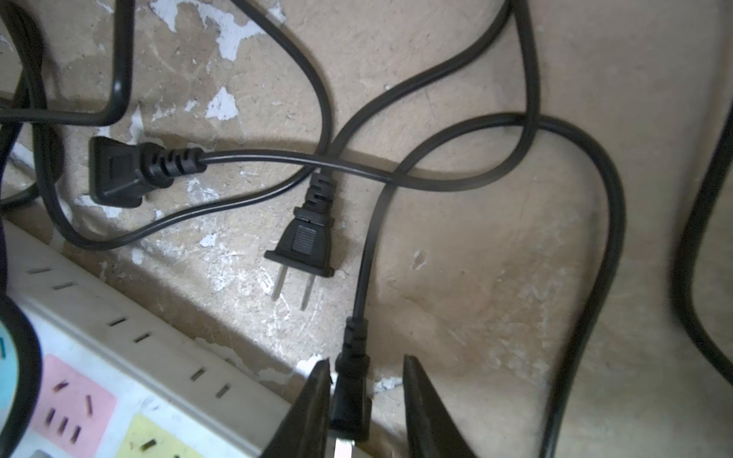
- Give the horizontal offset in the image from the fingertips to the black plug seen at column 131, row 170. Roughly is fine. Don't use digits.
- Left: four inches.
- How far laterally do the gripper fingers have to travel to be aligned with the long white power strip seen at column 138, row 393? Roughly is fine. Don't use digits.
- Left: three inches.
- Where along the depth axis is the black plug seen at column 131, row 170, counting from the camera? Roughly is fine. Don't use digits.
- Four inches.
